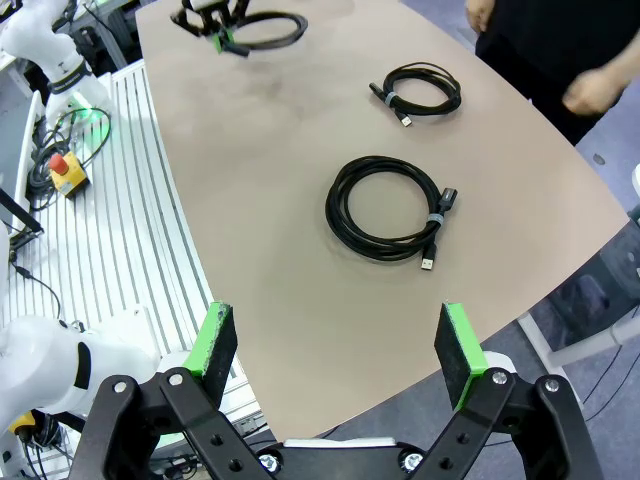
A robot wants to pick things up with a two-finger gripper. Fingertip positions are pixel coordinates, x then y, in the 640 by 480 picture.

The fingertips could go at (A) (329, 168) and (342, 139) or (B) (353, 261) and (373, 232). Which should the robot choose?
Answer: B

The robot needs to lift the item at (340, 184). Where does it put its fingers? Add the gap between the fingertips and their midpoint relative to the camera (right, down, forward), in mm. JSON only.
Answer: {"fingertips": [[419, 219], [447, 229]], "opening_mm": 38, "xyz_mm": [140, -30, 437]}

